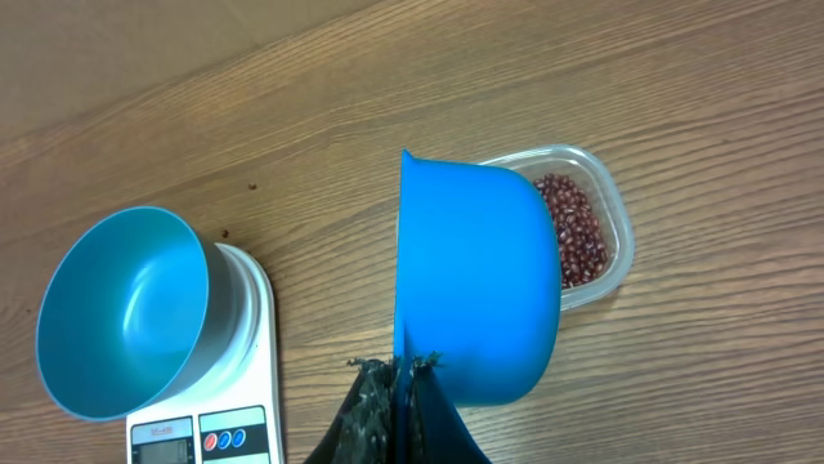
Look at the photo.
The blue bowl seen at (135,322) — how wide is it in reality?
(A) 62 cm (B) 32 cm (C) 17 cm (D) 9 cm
C

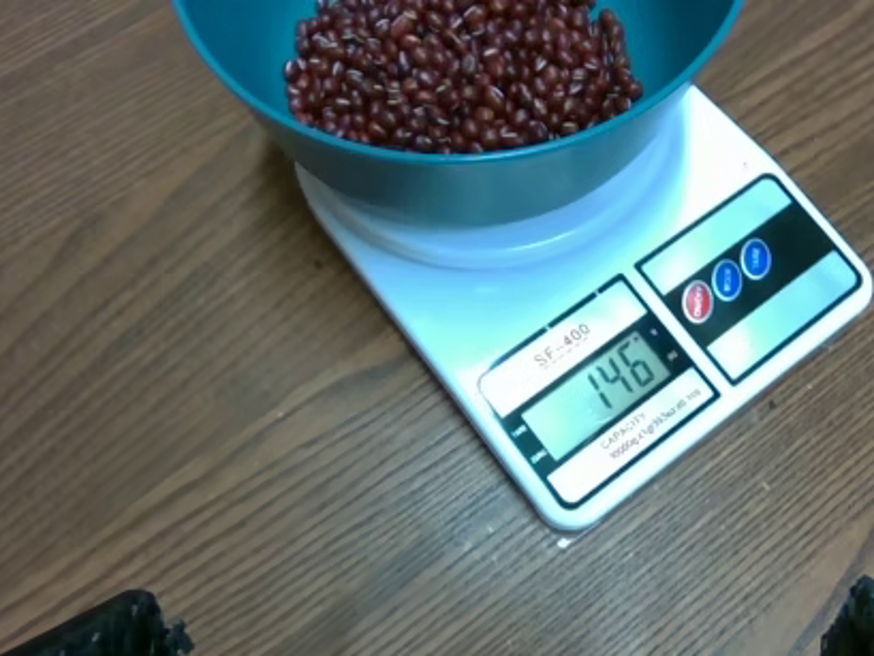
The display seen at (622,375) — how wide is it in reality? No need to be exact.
2 cm

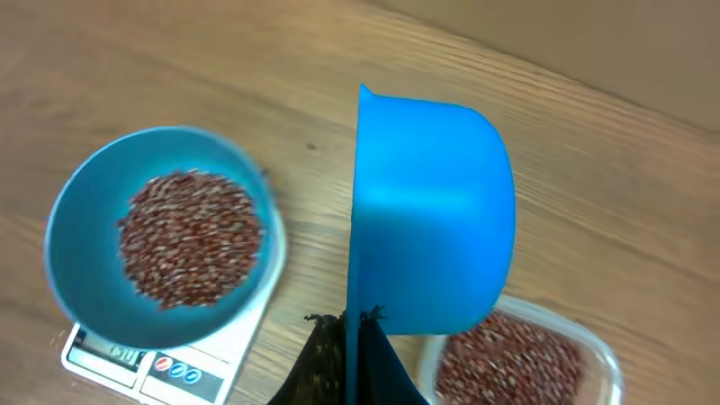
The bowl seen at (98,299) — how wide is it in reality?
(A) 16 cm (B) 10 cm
A

